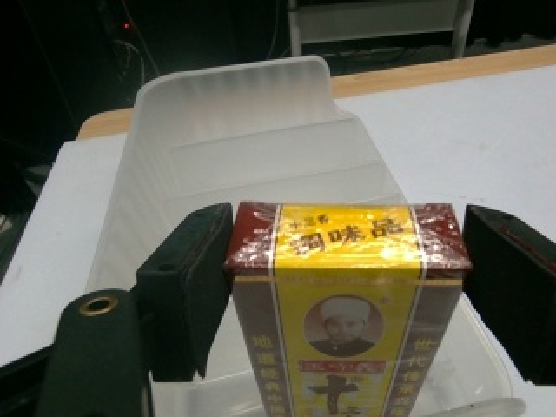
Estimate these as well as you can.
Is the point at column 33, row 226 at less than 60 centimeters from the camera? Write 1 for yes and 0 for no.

1

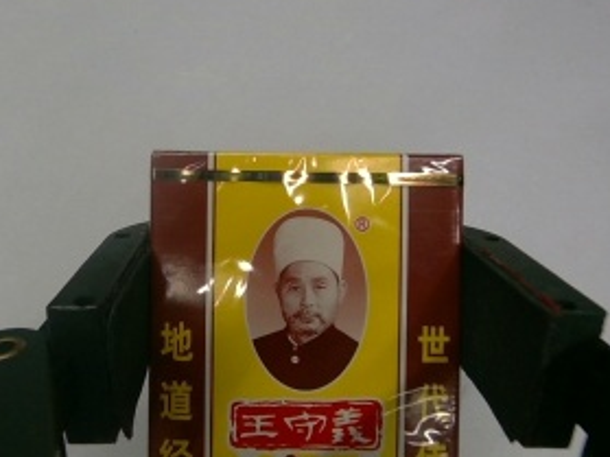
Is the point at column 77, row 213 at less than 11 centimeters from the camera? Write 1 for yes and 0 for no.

0

